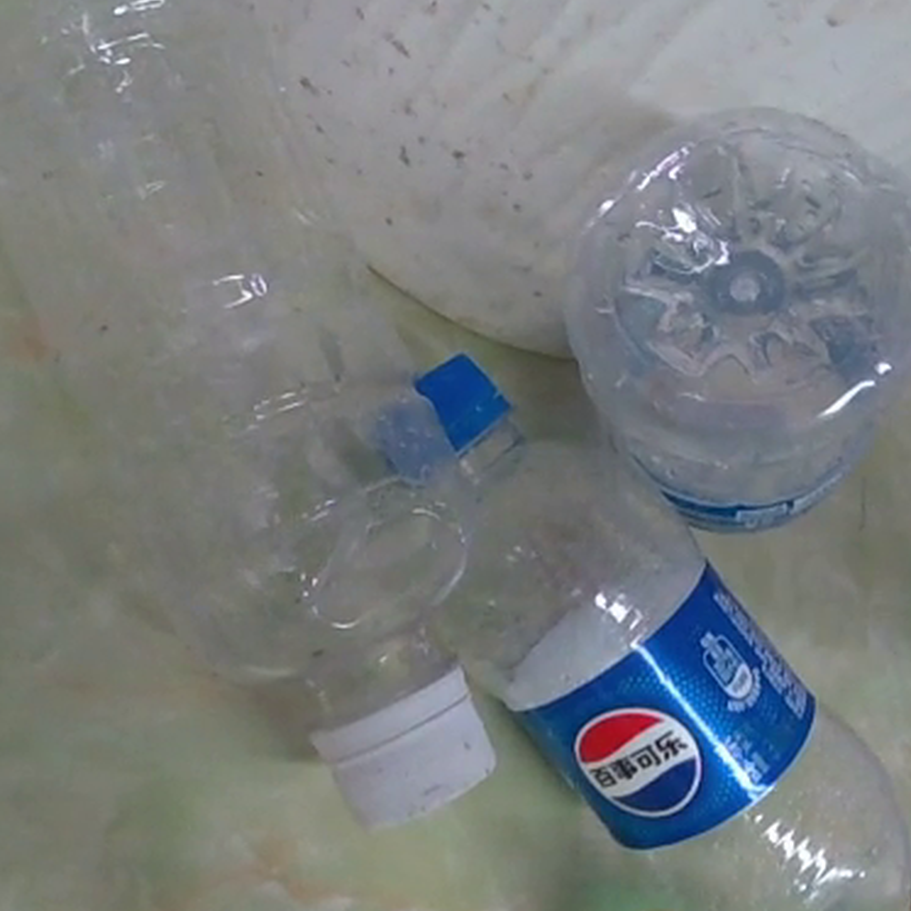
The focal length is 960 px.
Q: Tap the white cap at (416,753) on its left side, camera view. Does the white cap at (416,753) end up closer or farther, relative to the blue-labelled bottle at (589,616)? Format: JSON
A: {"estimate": "closer"}
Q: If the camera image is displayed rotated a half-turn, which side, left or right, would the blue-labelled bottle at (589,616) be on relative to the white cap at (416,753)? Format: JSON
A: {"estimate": "left"}
